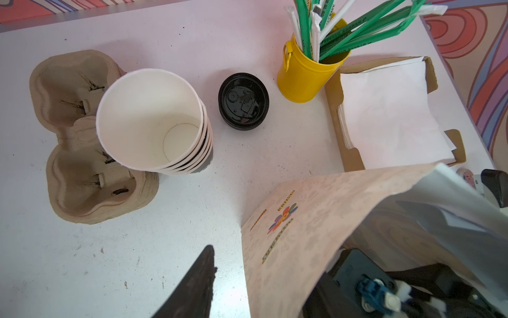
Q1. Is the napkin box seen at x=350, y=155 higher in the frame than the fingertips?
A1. yes

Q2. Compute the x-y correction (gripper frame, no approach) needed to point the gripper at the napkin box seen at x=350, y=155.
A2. right: 181mm, then down: 62mm

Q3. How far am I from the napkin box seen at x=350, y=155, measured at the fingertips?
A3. 307mm

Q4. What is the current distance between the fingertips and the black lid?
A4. 276mm

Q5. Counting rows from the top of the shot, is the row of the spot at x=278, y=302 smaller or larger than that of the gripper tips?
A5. larger

